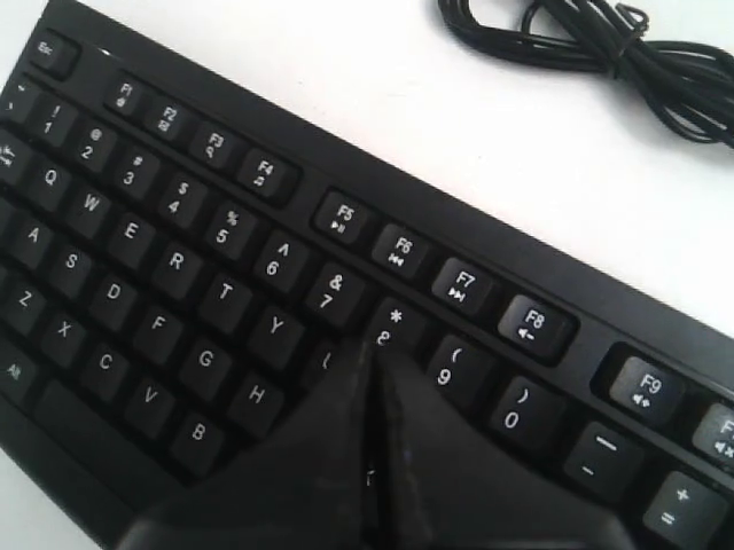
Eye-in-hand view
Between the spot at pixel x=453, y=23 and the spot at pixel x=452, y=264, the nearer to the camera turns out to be the spot at pixel x=452, y=264.
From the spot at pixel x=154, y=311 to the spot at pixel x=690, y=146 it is 16.0 cm.
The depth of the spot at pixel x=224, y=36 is 20.2 cm.
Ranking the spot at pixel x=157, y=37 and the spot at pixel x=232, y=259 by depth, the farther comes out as the spot at pixel x=157, y=37.
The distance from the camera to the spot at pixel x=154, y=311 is 17.2 cm.
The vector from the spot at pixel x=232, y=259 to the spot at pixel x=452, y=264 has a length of 6.5 cm.
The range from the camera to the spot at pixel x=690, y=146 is 15.5 cm.
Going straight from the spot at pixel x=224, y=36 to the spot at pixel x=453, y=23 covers 8.2 cm.
